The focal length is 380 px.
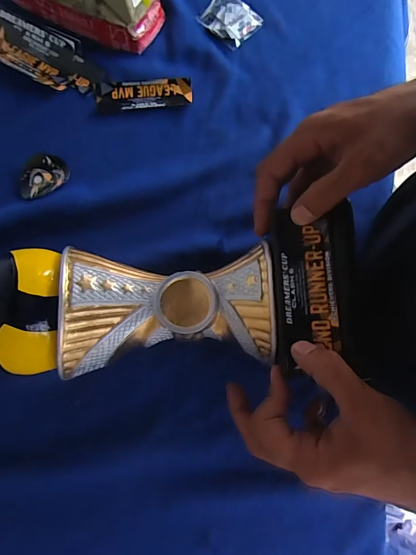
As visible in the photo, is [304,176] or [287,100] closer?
[304,176]

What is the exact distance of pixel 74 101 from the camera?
0.495 meters

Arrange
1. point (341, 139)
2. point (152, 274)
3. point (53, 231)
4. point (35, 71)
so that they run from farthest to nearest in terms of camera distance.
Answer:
point (35, 71), point (53, 231), point (152, 274), point (341, 139)

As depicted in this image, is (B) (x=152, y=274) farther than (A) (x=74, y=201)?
No

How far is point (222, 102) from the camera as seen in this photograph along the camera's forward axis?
489 mm

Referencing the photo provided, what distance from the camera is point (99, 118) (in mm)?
491

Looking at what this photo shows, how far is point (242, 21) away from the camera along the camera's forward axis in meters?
0.503

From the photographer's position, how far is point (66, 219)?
17.89 inches

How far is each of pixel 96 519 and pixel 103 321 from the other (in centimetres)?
22.2

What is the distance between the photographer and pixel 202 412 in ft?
1.370

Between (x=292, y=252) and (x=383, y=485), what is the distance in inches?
6.74

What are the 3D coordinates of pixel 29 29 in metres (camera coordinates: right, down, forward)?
(-0.240, -0.333, 0.509)

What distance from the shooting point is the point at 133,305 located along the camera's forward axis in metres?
0.344

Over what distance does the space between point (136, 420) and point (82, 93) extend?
0.416 meters

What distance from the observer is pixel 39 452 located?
396 mm

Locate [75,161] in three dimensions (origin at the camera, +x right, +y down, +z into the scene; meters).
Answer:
(-0.167, -0.146, 0.477)

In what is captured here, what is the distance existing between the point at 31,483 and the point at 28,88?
47.4cm

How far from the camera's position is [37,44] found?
0.509m

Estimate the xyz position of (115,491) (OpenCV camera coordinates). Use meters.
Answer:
(-0.097, 0.225, 0.397)

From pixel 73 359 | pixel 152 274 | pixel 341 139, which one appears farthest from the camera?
pixel 152 274

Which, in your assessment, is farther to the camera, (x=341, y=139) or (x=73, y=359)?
(x=73, y=359)

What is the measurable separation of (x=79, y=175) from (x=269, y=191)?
0.880ft

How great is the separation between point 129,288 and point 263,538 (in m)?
0.295
